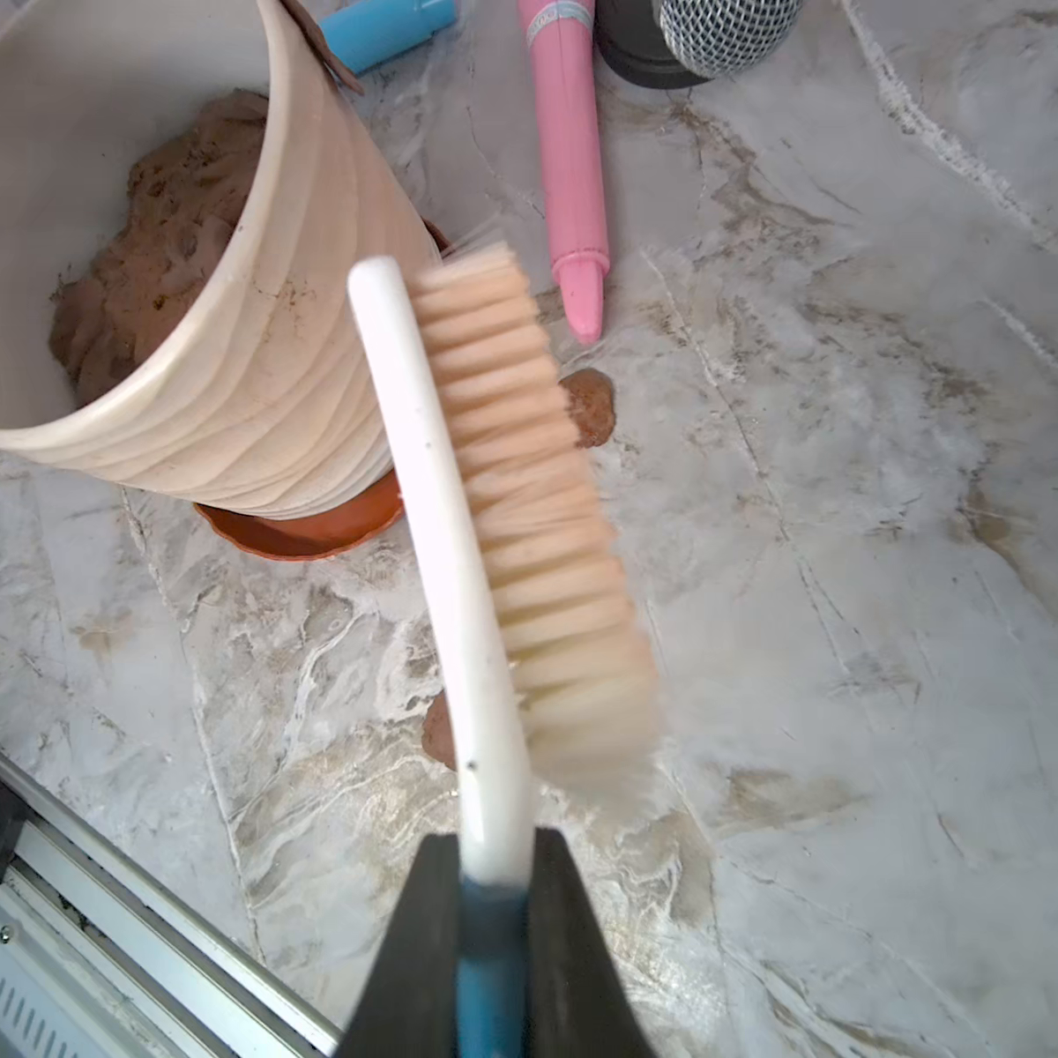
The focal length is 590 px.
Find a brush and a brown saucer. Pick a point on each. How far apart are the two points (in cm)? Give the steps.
Brush: at (545, 655), depth ≈ 9.0 cm
Brown saucer: at (304, 538), depth ≈ 36.0 cm
Gap in the image plane ≈ 12.4 cm
Depth gap = 36.0 − 9.0 = 27.0 cm
Total distance = √(gap in the image plane² + depth gap²) = √(12.4² + 27.0²) = 29.7 cm
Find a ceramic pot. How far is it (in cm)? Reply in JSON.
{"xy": [239, 424], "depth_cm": 22.7}
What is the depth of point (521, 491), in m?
0.095
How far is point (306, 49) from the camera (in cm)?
21.0
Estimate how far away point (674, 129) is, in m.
0.333
